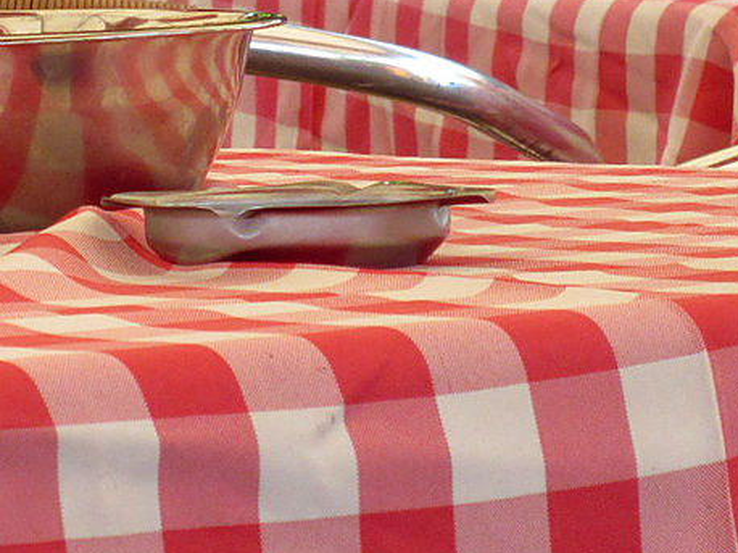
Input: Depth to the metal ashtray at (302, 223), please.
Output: 47.9in
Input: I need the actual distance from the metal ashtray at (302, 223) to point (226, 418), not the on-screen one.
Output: 5.0in
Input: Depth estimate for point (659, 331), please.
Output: 45.0in
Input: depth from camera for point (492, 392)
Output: 44.4in
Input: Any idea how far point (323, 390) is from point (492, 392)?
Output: 2.3in
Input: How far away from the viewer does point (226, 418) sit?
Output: 43.5in
